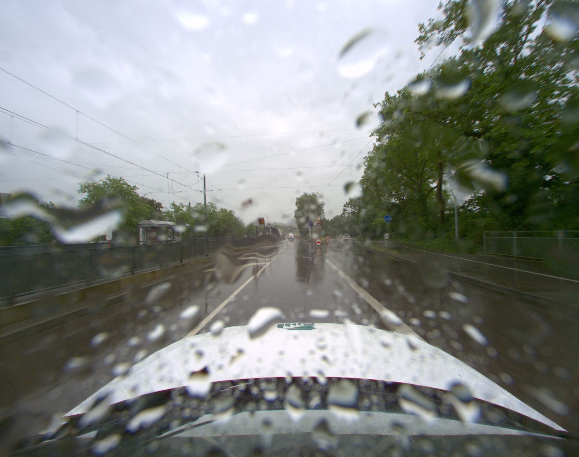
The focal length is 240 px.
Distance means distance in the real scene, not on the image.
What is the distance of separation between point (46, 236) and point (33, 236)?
1.17m

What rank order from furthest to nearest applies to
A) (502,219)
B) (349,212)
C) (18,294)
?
(349,212), (502,219), (18,294)

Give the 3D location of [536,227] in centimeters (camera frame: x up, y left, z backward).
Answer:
(6, -1252, -1170)

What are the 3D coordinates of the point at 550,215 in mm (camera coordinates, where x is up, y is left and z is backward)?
(539, -11547, -10211)

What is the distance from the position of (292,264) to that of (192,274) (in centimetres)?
2059

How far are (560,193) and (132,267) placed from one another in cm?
1787

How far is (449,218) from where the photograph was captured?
21647 mm

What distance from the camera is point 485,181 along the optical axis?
11.0m

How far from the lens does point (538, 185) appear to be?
39.5 feet

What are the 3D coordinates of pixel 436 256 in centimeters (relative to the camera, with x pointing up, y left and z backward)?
(-156, -823, -1296)

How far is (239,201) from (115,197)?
2444cm

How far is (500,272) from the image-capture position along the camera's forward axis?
41.2 ft

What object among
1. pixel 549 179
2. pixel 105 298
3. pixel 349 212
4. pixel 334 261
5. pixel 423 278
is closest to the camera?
pixel 105 298

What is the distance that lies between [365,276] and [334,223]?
20982 mm

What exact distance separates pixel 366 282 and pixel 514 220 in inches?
404

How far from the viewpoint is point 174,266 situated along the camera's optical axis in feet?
29.1

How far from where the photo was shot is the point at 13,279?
13.2ft

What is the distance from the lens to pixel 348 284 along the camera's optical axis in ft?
23.2

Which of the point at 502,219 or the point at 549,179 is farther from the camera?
the point at 502,219

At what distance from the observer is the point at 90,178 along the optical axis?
37.9m

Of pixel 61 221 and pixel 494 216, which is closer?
pixel 494 216

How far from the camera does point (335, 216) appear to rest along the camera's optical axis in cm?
2897

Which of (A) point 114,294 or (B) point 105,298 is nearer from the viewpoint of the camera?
(B) point 105,298
